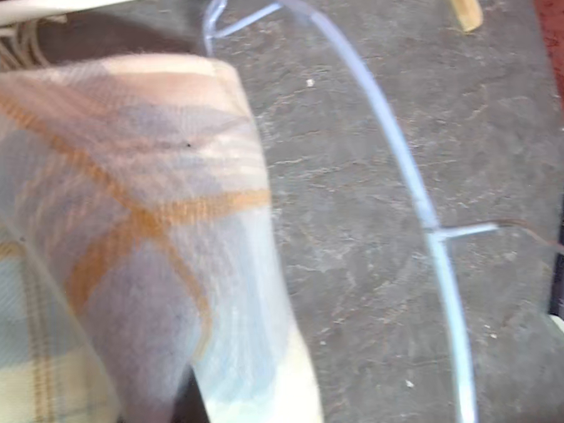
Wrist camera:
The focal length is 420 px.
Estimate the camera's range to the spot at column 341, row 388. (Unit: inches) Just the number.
14
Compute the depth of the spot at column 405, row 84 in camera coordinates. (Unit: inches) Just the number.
19
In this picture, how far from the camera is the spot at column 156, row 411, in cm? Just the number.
8
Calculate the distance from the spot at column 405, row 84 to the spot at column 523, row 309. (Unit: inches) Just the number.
10
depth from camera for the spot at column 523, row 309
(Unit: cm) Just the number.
54
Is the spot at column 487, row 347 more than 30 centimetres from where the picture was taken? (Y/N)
Y.
